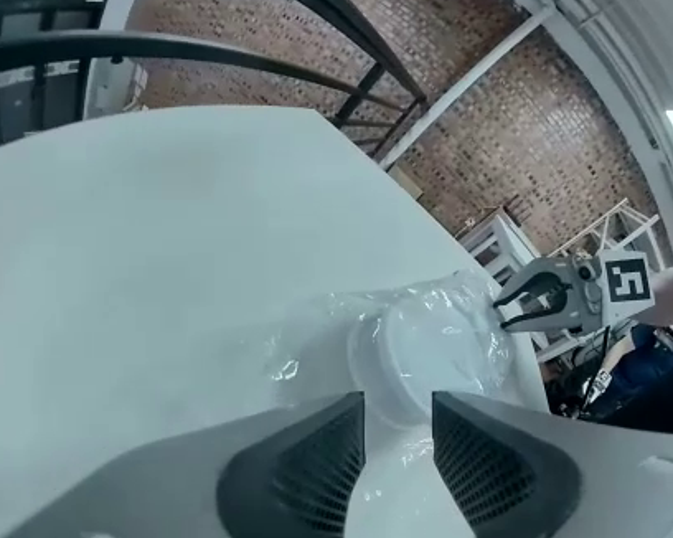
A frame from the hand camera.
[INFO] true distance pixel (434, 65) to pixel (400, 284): 2.857 m.
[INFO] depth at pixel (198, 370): 0.117 m.
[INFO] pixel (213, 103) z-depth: 3.193 m.
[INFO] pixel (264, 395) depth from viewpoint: 0.126 m.
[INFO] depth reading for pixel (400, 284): 0.261 m.
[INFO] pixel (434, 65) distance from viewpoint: 1.994 m.
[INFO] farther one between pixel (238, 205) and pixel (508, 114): Pixel (508, 114).
